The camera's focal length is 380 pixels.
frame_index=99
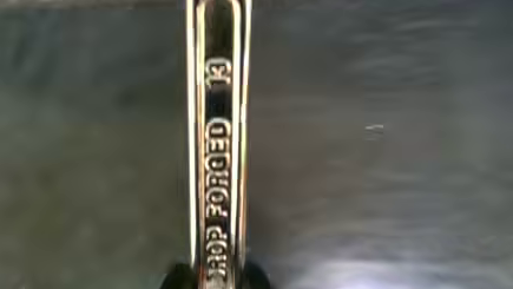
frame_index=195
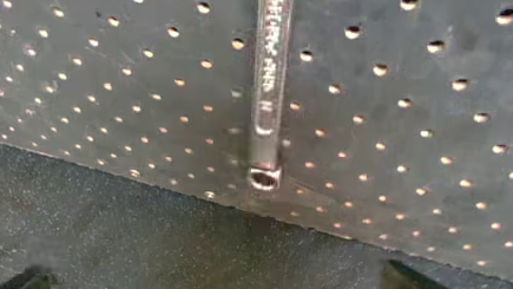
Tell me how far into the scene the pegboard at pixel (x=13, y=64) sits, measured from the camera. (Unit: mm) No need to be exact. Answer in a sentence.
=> The picture puts the pegboard at pixel (x=13, y=64) at a depth of 188 millimeters.
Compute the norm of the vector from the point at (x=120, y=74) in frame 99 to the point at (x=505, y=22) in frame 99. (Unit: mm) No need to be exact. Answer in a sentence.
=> The point at (x=505, y=22) in frame 99 lies at a distance from the point at (x=120, y=74) in frame 99 of about 231 millimeters.
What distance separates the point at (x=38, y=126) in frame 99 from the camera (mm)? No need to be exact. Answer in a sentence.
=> The point at (x=38, y=126) in frame 99 is at a depth of 232 millimeters.
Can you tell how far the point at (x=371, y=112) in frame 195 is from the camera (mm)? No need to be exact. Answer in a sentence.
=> The estimated depth of the point at (x=371, y=112) in frame 195 from the camera is 160 millimeters.
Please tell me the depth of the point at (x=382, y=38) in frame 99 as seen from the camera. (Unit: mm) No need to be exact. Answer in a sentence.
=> The camera is separated from the point at (x=382, y=38) in frame 99 by 240 millimeters.
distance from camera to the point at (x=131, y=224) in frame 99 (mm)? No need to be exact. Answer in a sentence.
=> The point at (x=131, y=224) in frame 99 is at a depth of 217 millimeters.
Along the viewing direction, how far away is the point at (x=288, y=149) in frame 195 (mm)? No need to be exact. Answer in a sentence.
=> The scene depth at the point at (x=288, y=149) in frame 195 is 190 millimeters.
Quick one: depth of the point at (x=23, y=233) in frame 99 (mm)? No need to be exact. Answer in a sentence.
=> The point at (x=23, y=233) in frame 99 lies at roughly 217 millimeters from the camera.
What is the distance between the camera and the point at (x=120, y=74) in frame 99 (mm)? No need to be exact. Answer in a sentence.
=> The distance from the camera to the point at (x=120, y=74) in frame 99 is 238 millimeters.
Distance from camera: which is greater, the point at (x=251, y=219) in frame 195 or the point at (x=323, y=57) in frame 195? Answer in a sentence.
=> Measured from the camera, the farther of the point at (x=251, y=219) in frame 195 and the point at (x=323, y=57) in frame 195 is the point at (x=251, y=219) in frame 195.
